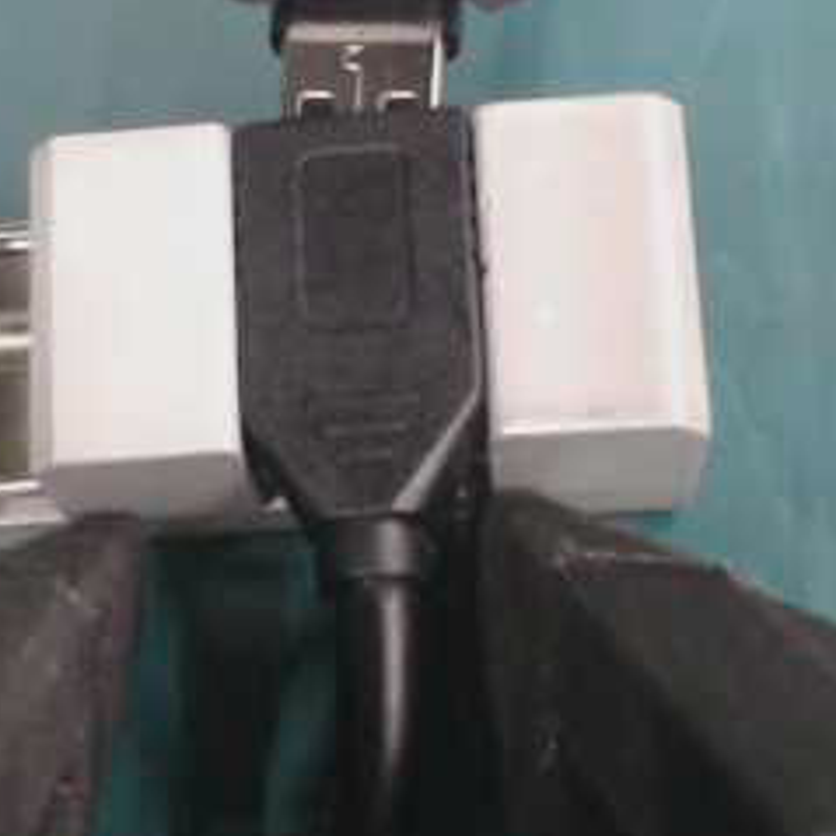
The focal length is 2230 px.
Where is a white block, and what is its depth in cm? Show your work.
Position in the image: (599, 421)
Opposite edges: (487, 310), (697, 299)
Apparent span = √((697 − 487)² + (310 − 299)²) = 210 px
True span ≈ 1.3 cm
Depth = focal length × true span / apparent span = 2230 × 1.3 / 210 = 13.8 cm
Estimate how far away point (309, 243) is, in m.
0.140
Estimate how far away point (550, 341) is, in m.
0.136
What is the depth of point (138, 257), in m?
0.142
